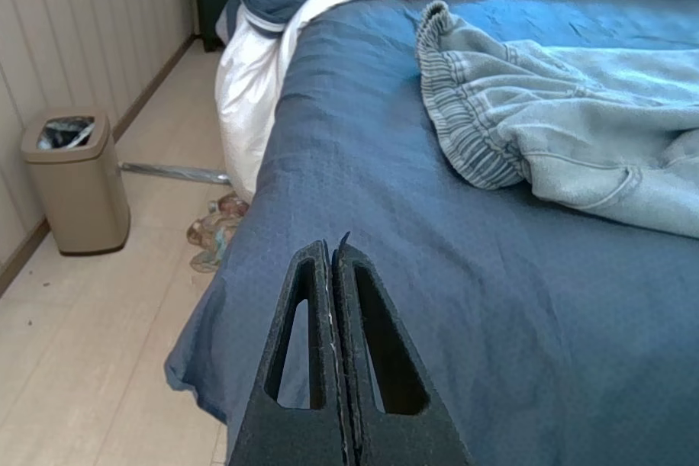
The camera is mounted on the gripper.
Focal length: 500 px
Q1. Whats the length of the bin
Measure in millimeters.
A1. About 382mm

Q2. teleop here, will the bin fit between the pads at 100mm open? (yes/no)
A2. No

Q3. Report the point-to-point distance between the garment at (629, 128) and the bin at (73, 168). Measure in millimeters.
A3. About 1125mm

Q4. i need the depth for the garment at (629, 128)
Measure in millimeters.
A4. About 468mm

